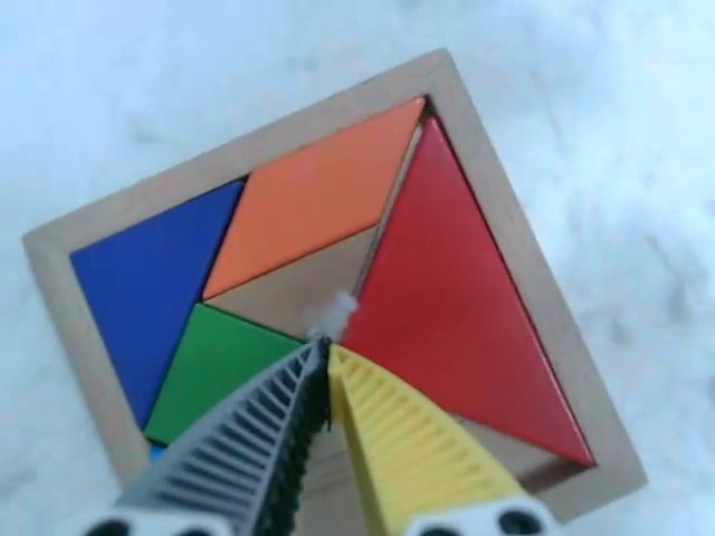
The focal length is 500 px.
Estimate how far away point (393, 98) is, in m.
0.131
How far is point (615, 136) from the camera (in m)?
0.137
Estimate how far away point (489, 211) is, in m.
0.129
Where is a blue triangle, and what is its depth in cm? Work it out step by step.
Position in the image: (142, 276)
Edges: (71, 253), (193, 305)
Size in pixels = sqrt((193 - 71)**2 + (305 - 253)**2) = 133 px
Physical size ~ 3.4 cm
Depth = focal length * physical size / size in pixels = 500 * 3.4 / 133 = 12.8 cm
